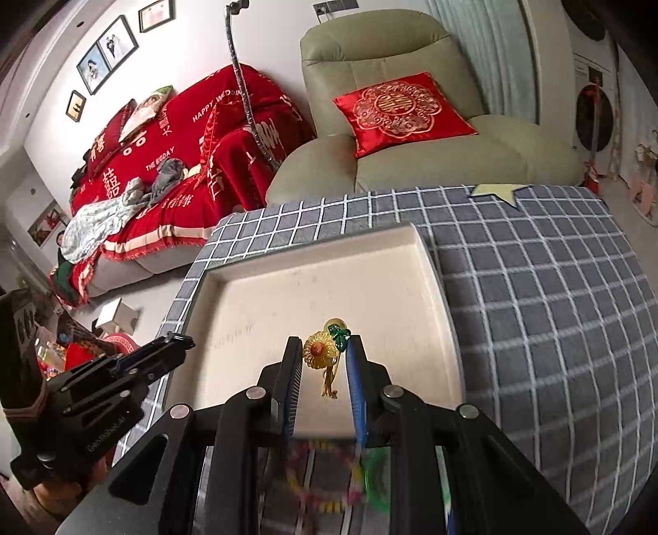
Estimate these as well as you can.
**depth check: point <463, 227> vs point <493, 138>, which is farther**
Point <493, 138>.

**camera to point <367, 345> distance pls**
22.9 cm.

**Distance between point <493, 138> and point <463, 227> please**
56.4 cm.

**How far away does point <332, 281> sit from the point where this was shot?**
29.1 cm.

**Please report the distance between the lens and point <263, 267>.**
33.0 cm.

